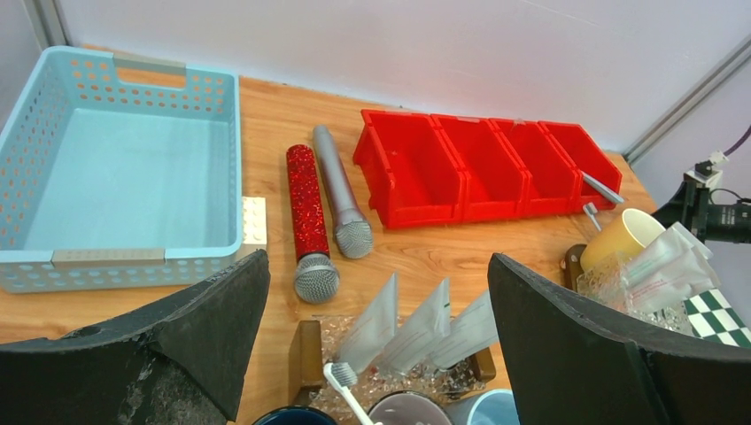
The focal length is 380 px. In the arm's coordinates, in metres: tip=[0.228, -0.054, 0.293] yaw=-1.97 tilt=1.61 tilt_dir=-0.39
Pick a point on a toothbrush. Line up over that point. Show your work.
Toothbrush: pixel (340, 375)
Where the gripper would land: (301, 401)
Error right in the picture: about 0.017 m
Error up in the picture: about 0.003 m
Picture right, in the arm's axes = (cos(yaw), sin(yaw)) = (cos(-1.97), sin(-1.97)) = (-0.389, -0.921)
Picture up, in the arm's axes = (-sin(yaw), cos(yaw)) = (0.921, -0.389)
Move = error right * picture right + error up * picture up = 0.017 * (-0.389, -0.921) + 0.003 * (0.921, -0.389) = (-0.004, -0.017) m
Target = tip + move = (0.228, -0.054) + (-0.004, -0.017) = (0.224, -0.071) m
Distance to move = sqrt((-0.004)^2 + (-0.017)^2) = 0.017 m
Already lined up (within 0.02 m)? 0.017 < 0.02, so yes
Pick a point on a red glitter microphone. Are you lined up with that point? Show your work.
Red glitter microphone: pixel (316, 274)
Where the gripper would land: (301, 401)
Error right in the picture: about 0.003 m
Error up in the picture: about 0.137 m
Picture right, in the arm's axes = (cos(yaw), sin(yaw)) = (cos(-1.97), sin(-1.97)) = (-0.389, -0.921)
Picture up, in the arm's axes = (-sin(yaw), cos(yaw)) = (0.921, -0.389)
Move = error right * picture right + error up * picture up = 0.003 * (-0.389, -0.921) + 0.137 * (0.921, -0.389) = (0.125, -0.056) m
Target = tip + move = (0.228, -0.054) + (0.125, -0.056) = (0.353, -0.110) m
Distance to move = sqrt(0.125^2 + (-0.056)^2) = 0.137 m
Lined up (within 0.02 m)? 0.137 >= 0.02, so no
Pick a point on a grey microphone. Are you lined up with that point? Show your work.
Grey microphone: pixel (352, 232)
Where the gripper would land: (301, 401)
Error right in the picture: about 0.041 m
Error up in the picture: about 0.207 m
Picture right, in the arm's axes = (cos(yaw), sin(yaw)) = (cos(-1.97), sin(-1.97)) = (-0.389, -0.921)
Picture up, in the arm's axes = (-sin(yaw), cos(yaw)) = (0.921, -0.389)
Move = error right * picture right + error up * picture up = 0.041 * (-0.389, -0.921) + 0.207 * (0.921, -0.389) = (0.175, -0.118) m
Target = tip + move = (0.228, -0.054) + (0.175, -0.118) = (0.403, -0.172) m
Distance to move = sqrt(0.175^2 + (-0.118)^2) = 0.211 m
Lined up (within 0.02 m)? 0.211 >= 0.02, so no
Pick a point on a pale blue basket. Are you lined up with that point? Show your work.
Pale blue basket: pixel (120, 194)
Where the gripper would land: (301, 401)
Error right in the picture: about -0.232 m
Error up in the picture: about 0.226 m
Picture right, in the arm's axes = (cos(yaw), sin(yaw)) = (cos(-1.97), sin(-1.97)) = (-0.389, -0.921)
Picture up, in the arm's axes = (-sin(yaw), cos(yaw)) = (0.921, -0.389)
Move = error right * picture right + error up * picture up = -0.232 * (-0.389, -0.921) + 0.226 * (0.921, -0.389) = (0.298, 0.126) m
Target = tip + move = (0.228, -0.054) + (0.298, 0.126) = (0.526, 0.072) m
Distance to move = sqrt(0.298^2 + 0.126^2) = 0.324 m
Lined up (within 0.02 m)? 0.324 >= 0.02, so no
